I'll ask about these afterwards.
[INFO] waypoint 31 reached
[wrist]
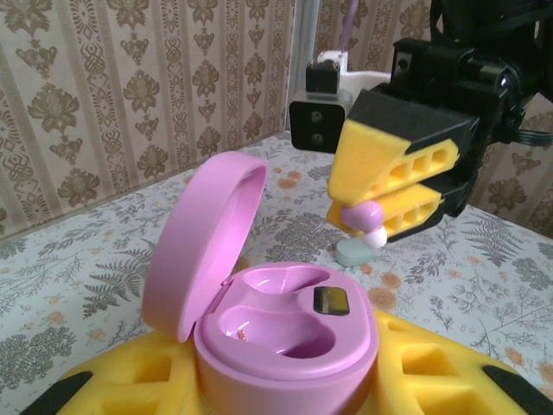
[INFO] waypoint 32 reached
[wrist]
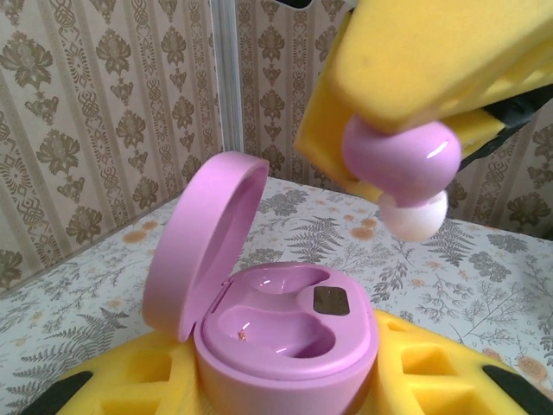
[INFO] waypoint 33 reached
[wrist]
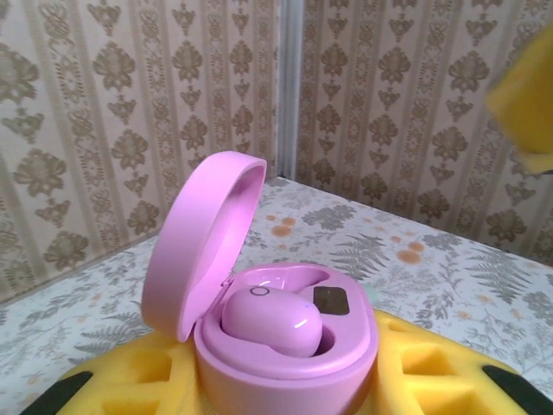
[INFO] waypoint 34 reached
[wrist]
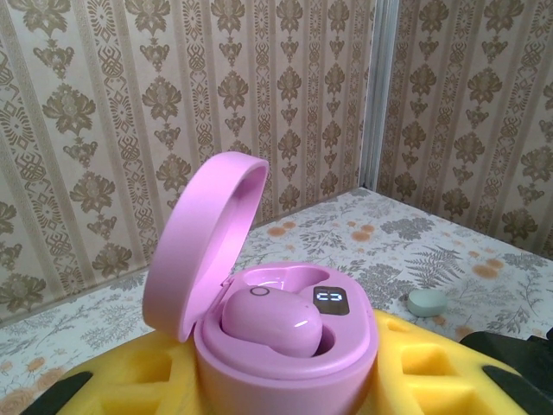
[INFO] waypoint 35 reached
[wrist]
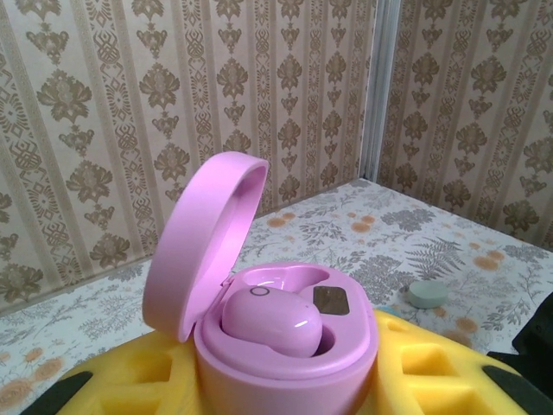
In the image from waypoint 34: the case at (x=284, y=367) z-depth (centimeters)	5.7
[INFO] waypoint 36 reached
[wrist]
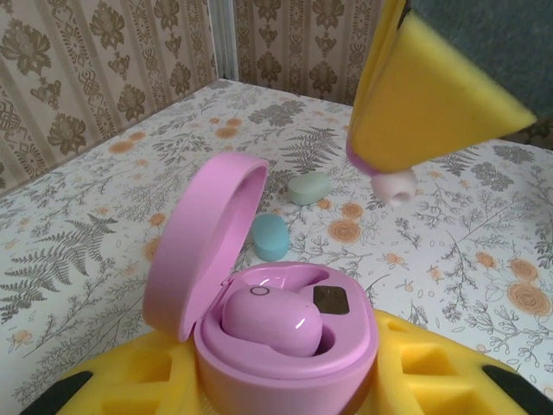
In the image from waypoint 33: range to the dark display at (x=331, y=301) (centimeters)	8.1
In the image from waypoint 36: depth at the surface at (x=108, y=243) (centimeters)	40.6
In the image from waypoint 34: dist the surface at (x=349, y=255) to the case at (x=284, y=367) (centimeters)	62.4
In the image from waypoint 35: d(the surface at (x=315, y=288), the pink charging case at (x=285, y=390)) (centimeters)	3.6
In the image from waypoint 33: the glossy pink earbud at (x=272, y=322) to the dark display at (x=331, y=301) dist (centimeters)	2.2
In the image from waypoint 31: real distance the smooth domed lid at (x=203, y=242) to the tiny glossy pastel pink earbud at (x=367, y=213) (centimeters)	11.3
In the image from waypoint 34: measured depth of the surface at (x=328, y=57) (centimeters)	77.5
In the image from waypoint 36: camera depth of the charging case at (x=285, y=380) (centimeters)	5.6
